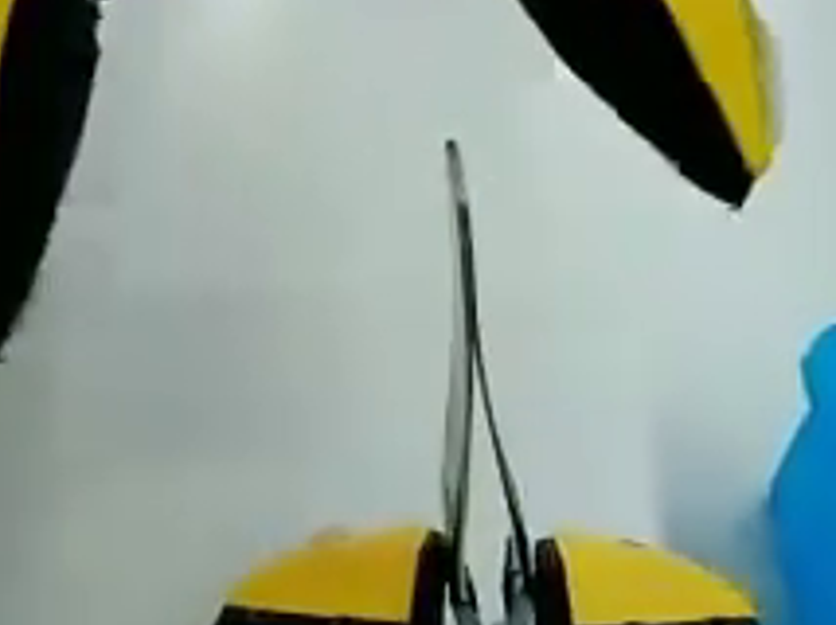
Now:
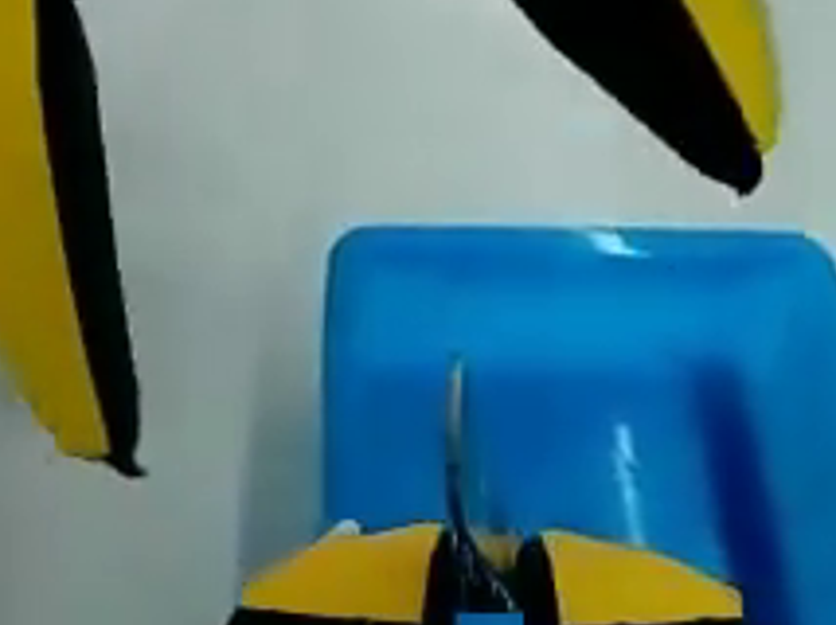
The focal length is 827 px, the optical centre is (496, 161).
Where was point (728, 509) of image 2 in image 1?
out of view
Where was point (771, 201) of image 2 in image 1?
out of view
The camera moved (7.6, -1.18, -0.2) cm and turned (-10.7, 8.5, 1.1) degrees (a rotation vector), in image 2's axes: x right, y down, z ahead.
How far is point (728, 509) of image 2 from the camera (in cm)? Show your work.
Same point in image 1: out of view, so can't triangulate
Depth by eye ≈ 19.6 cm
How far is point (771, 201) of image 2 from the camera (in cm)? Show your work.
Same point in image 1: out of view, so can't triangulate
Depth by eye ≈ 27.8 cm
